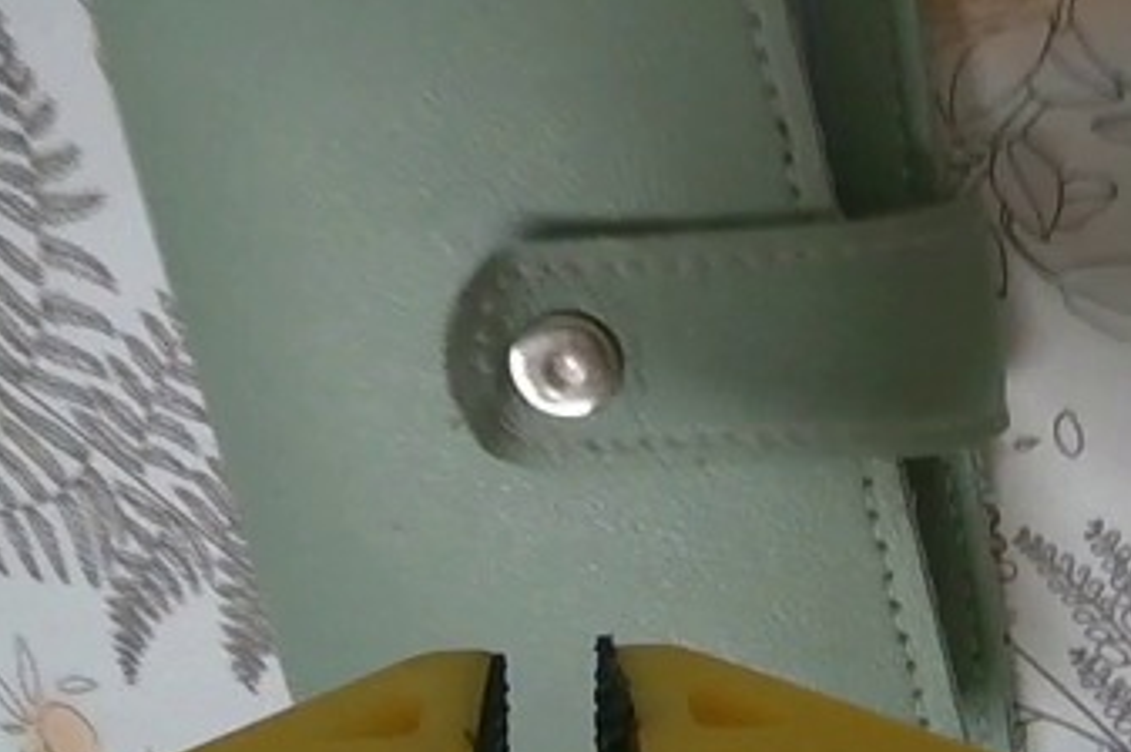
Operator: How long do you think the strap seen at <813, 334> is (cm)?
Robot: 4.9 centimeters.
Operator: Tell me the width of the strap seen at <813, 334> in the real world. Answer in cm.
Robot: 2.1 centimeters wide.
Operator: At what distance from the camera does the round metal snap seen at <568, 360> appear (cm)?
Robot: 11.7 centimeters or so.
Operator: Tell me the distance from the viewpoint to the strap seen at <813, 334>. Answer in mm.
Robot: The camera is 112 millimeters from the strap seen at <813, 334>.
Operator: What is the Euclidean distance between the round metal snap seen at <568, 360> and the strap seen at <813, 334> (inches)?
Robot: Roughly 0.9 inches in a straight line.
